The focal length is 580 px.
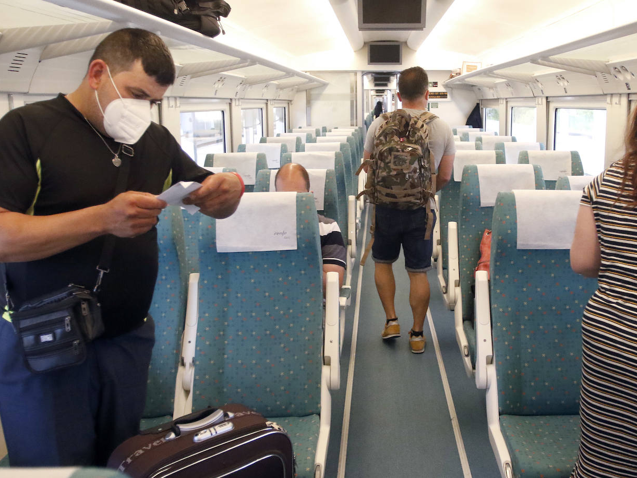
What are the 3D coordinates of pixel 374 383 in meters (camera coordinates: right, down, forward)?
(0.36, 0.93, 3.75)

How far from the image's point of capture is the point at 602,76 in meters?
5.90

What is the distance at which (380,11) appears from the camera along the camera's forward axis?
21.2 feet

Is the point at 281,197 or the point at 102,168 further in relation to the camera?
the point at 281,197

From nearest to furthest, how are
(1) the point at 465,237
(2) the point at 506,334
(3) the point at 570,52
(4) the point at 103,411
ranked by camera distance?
(4) the point at 103,411 < (2) the point at 506,334 < (1) the point at 465,237 < (3) the point at 570,52

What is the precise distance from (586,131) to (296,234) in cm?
614

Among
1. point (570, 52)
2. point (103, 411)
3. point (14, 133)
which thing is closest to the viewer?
point (14, 133)

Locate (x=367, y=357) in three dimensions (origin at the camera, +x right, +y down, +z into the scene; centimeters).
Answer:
(35, 84, 416)

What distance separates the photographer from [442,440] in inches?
122

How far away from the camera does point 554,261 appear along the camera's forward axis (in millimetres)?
2433

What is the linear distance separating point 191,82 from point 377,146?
328 centimetres

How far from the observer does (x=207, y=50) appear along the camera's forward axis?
4212 mm

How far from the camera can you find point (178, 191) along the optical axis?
1.45 metres

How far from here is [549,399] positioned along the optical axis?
7.81 feet

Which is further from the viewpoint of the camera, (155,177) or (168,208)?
(168,208)

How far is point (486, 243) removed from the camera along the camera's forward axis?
3.40m

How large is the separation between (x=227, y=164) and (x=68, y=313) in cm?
397

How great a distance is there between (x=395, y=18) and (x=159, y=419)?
5345 millimetres

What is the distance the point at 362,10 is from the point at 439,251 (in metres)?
3.26

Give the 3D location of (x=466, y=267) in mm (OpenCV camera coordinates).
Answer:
(863, 166, 3424)

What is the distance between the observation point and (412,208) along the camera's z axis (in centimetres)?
376

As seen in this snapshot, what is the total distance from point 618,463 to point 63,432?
1.49 meters

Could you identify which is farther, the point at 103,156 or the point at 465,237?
the point at 465,237
